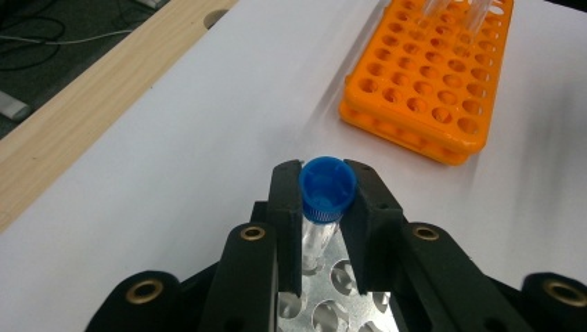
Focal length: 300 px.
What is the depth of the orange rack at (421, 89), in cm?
27.6
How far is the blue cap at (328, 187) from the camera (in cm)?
9.7
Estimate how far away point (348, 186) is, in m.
0.094
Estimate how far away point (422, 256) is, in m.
0.064
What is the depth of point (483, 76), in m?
0.284
